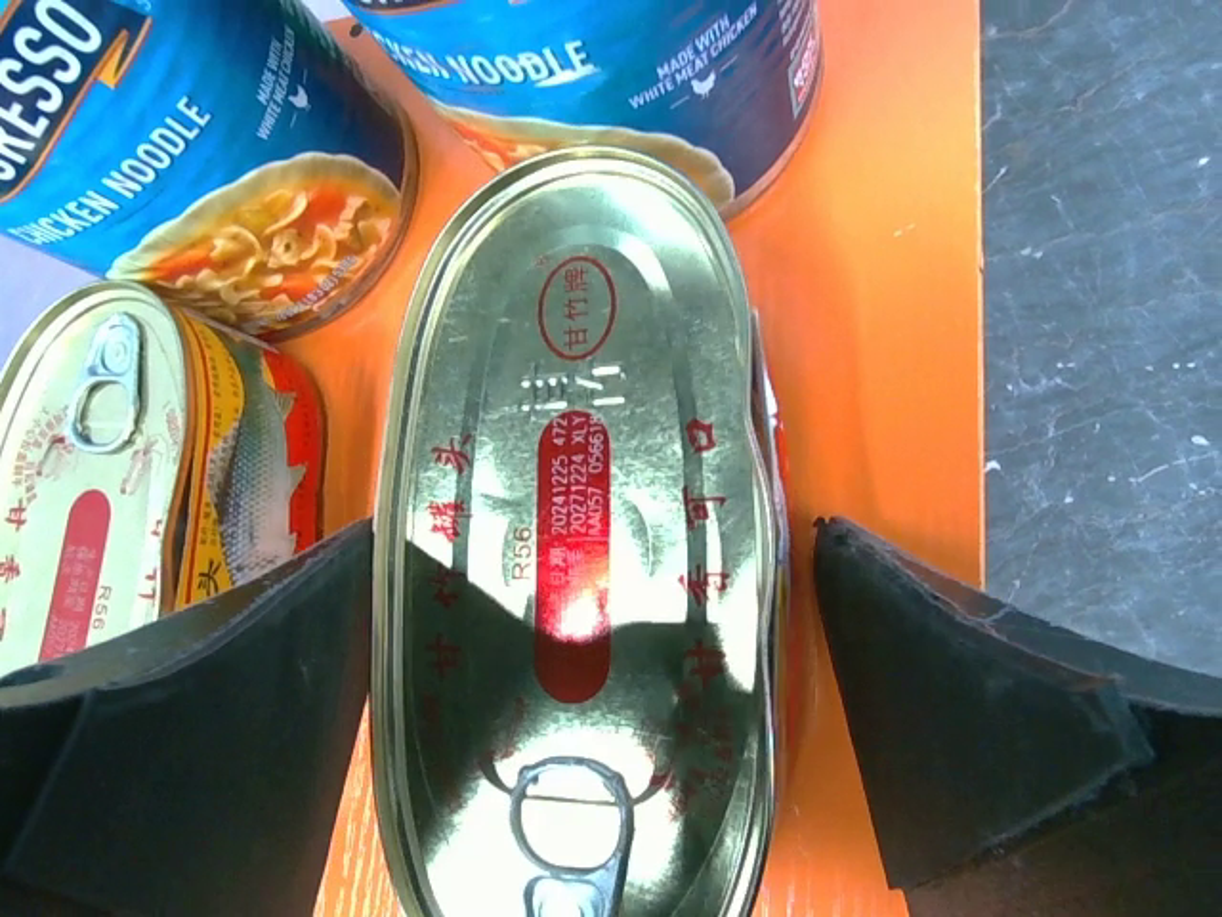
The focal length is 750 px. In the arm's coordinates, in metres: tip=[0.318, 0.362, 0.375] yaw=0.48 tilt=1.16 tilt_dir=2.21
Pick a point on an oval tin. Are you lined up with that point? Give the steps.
Oval tin: at (579, 530)
Spot straight below the gripper: (601, 545)
Error right in the picture ≈ 0.004 m
Error up in the picture ≈ -0.001 m
Picture right, in the arm's axes = (cos(yaw), sin(yaw)) = (cos(0.48), sin(0.48)) = (0.887, 0.462)
Picture up, in the arm's axes = (-sin(yaw), cos(yaw)) = (-0.462, 0.887)
Move = error right * picture right + error up * picture up = 0.004 * (0.887, 0.462) + (-0.001) * (-0.462, 0.887) = (0.004, 0.001) m
Goal = tip + move = (0.318, 0.362) + (0.004, 0.001) = (0.322, 0.363) m
Length of the move = sqrt(0.004^2 + 0.001^2) = 0.004 m
Lined up (within 0.02 m)? 0.004 < 0.02, so yes
